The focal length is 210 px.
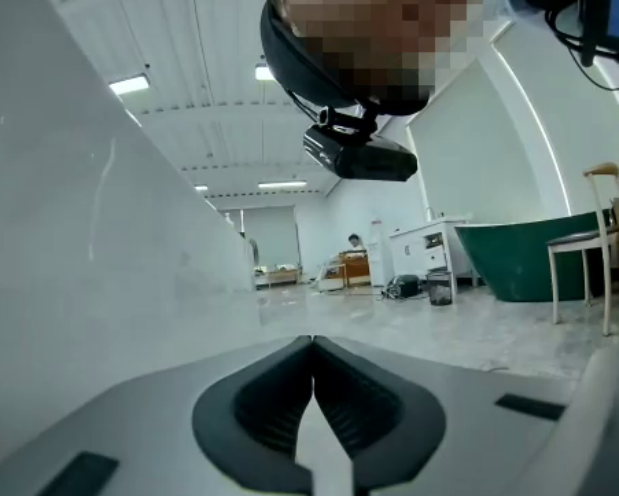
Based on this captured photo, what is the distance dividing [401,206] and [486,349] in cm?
285.3

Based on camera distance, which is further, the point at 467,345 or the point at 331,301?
the point at 331,301

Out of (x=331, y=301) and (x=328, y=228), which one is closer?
(x=331, y=301)

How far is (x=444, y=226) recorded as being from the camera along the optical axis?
76.46 inches

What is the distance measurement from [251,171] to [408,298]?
411.6cm

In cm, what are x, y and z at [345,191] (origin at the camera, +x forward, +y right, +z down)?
(499.3, 89.1, -139.7)

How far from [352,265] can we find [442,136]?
2.608 metres

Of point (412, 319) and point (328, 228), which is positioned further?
point (328, 228)

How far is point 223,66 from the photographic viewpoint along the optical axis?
1843mm

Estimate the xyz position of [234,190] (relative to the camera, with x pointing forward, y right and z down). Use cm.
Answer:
(535.3, -207.0, -156.2)

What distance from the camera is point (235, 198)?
18.190ft

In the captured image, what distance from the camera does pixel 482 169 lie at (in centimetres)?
187.5

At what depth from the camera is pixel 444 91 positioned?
6.767 ft

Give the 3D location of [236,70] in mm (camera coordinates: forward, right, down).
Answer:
(1947, -896, -2140)

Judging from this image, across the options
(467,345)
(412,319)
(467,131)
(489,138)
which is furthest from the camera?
(467,131)

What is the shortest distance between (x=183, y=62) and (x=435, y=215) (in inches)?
148.87

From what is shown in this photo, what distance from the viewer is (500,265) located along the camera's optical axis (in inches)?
50.22

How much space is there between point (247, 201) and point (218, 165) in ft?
5.211

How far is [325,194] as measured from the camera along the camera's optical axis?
5.799 m

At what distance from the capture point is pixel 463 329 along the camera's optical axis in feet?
3.388

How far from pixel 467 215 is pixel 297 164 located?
3644mm

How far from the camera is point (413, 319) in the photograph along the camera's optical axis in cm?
143.2

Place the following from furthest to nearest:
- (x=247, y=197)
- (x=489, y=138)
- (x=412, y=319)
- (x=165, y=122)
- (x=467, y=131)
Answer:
(x=247, y=197), (x=165, y=122), (x=467, y=131), (x=489, y=138), (x=412, y=319)
